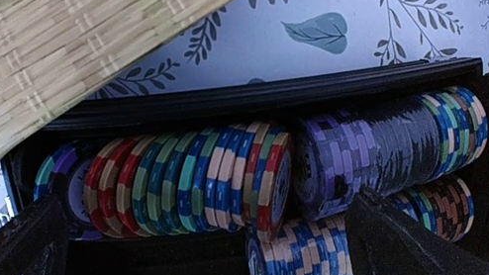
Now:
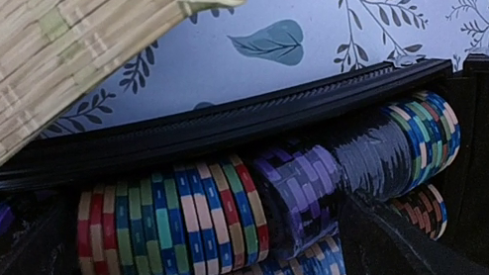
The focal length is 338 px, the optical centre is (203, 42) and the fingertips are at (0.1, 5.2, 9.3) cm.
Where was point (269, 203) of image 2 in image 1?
[310, 161]
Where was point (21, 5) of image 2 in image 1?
out of view
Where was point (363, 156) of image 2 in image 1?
[395, 133]
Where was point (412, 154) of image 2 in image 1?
[440, 138]
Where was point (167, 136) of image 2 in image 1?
[223, 93]
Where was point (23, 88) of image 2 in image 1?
[109, 36]
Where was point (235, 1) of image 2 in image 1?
out of view
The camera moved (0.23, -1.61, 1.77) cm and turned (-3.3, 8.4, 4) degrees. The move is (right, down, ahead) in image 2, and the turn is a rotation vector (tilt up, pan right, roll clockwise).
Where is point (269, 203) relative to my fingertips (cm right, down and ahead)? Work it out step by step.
Same point in image 1: (310, 161)
Lens distortion: large, but it has little effect on this depth
Corrected for the turn = (310, 161) rotated by (3.3, -8.4, -4) degrees = (263, 130)
Parallax in y = 130 - 203 = -73 px
Pixels from centre = 130 - 42 = 88 px
Depth = (focal length * move down - pixels from centre * move ahead) / parallax = (338 * (-1.61) - 88 * 1.77) / (-73) = (-544.18 - 155.76) / (-73) = -699.94 / (-73) = 9.6 cm
Right of the camera ~ 2.1 cm
Down from the camera ~ 5.0 cm
From the fingertips = (right, down, depth) - fingertips = (2.1, 5.0, 9.6) - (0.1, 5.2, 9.3) = (2.0, -0.2, 0.3) cm
Between the fingers? yes
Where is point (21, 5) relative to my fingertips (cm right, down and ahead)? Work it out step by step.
Same point in image 1: out of view, so can't triangulate
Depth by eye ~ 7.6 cm
Right of the camera ~ -4.6 cm
Down from the camera ~ -0.9 cm
From the fingertips = (right, down, depth) - fingertips = (-4.6, -0.9, 7.6) - (0.1, 5.2, 9.3) = (-4.7, -6.1, -1.7) cm
Between the fingers? no
